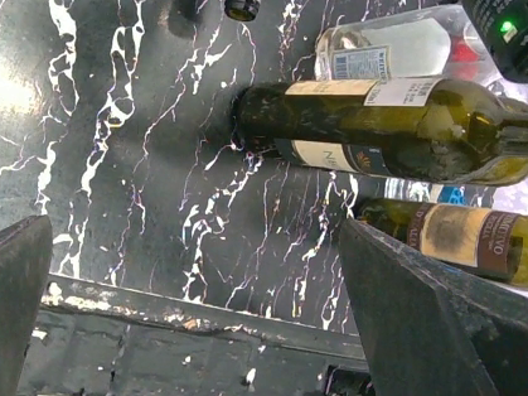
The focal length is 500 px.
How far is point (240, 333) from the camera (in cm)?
49.3
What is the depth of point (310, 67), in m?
0.53
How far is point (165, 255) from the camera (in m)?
0.42
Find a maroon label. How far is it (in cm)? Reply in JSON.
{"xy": [497, 226], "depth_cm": 47.5}
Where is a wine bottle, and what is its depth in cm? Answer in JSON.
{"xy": [425, 129], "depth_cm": 32.3}
